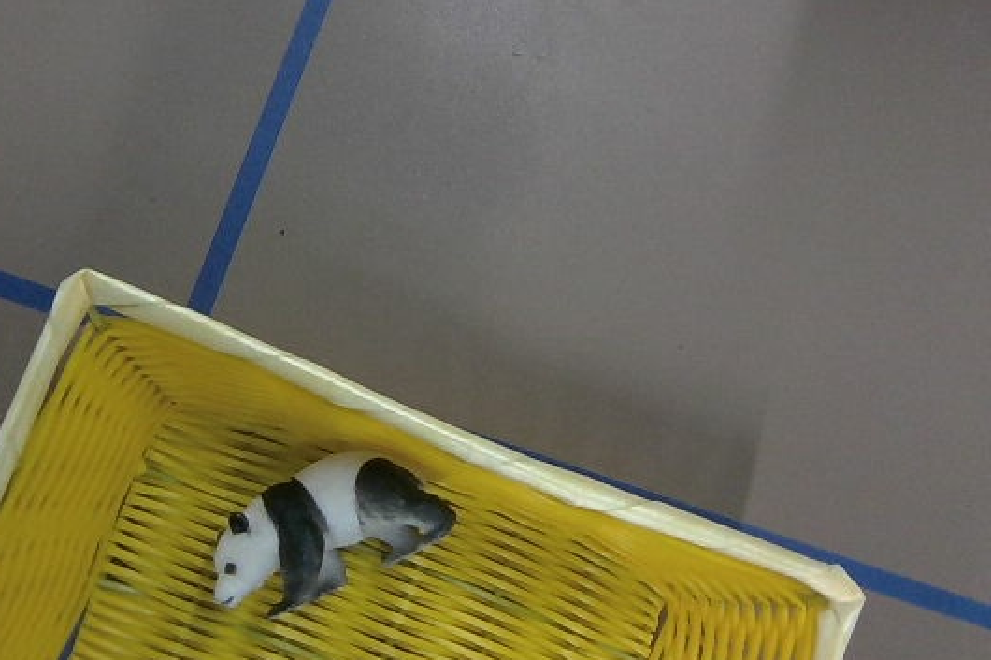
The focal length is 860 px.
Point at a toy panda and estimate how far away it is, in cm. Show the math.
Position in the image: (352, 496)
Opposite edges: (217, 575), (420, 483)
Apparent span = √((420 - 217)² + (575 - 483)²) = 223 px
True span ≈ 7.8 cm
Depth = focal length × true span / apparent span = 860 × 7.8 / 223 = 30.1 cm
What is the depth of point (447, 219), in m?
0.371
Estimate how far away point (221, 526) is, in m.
0.333
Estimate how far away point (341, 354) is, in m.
0.356
